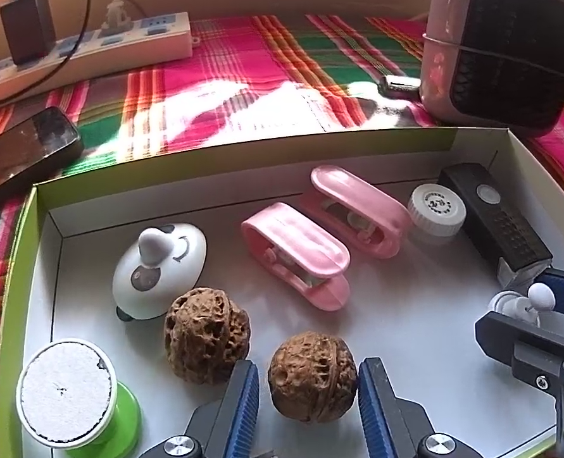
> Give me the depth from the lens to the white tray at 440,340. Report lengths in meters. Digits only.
0.141
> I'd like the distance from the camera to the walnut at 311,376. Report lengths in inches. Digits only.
4.1
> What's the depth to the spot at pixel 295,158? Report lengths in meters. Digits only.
0.175
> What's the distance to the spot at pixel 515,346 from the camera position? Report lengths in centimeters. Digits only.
11.2
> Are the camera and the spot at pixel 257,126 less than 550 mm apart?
yes
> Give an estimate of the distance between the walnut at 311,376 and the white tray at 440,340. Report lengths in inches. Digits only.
2.6
